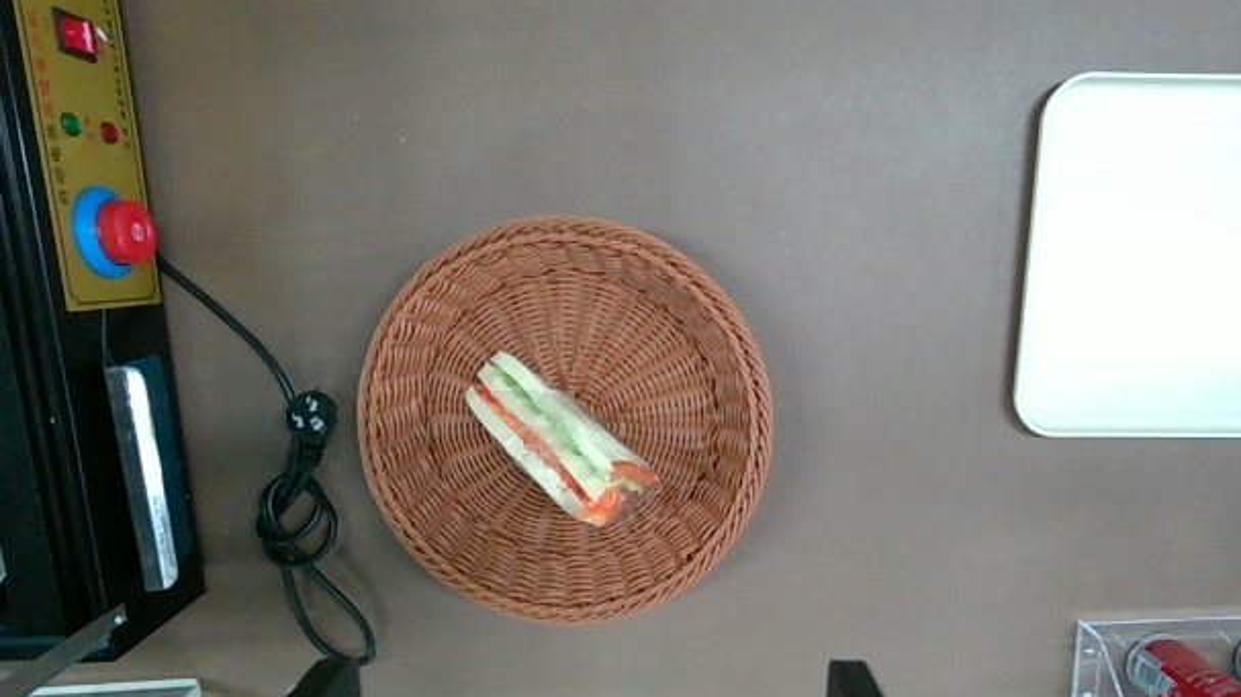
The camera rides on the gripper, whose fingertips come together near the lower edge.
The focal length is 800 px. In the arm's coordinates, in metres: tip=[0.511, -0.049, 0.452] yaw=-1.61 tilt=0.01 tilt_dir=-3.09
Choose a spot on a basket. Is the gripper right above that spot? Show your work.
Basket: pixel (683, 307)
Where the gripper would land: (639, 386)
Gap right in the image ~ 0.033 m
Gap up in the image ~ 0.059 m
Image right, in the arm's axes = (cos(yaw), sin(yaw)) = (cos(-1.61), sin(-1.61)) = (-0.039, -0.999)
Image up, in the arm's axes = (-sin(yaw), cos(yaw)) = (0.999, -0.039)
Move = gap right * image right + gap up * image up = 0.033 * (-0.039, -0.999) + 0.059 * (0.999, -0.039) = (0.058, -0.035) m
New position = tip + move = (0.511, -0.049) + (0.058, -0.035) = (0.569, -0.084) m
Length of the move = sqrt(0.058**2 + (-0.035)**2) = 0.068 m
Lined up (within 0.02 m)? 0.068 >= 0.02, so no
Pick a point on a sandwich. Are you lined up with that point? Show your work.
Sandwich: pixel (559, 438)
Where the gripper would land: (639, 386)
Gap right in the image ~ -0.052 m
Gap up in the image ~ -0.022 m
Image right, in the arm's axes = (cos(yaw), sin(yaw)) = (cos(-1.61), sin(-1.61)) = (-0.039, -0.999)
Image up, in the arm's axes = (-sin(yaw), cos(yaw)) = (0.999, -0.039)
Move = gap right * image right + gap up * image up = -0.052 * (-0.039, -0.999) + (-0.022) * (0.999, -0.039) = (-0.020, 0.053) m
New position = tip + move = (0.511, -0.049) + (-0.020, 0.053) = (0.491, 0.004) m
Length of the move = sqrt((-0.020)**2 + 0.053**2) = 0.057 m
Lined up (within 0.02 m)? 0.057 >= 0.02, so no
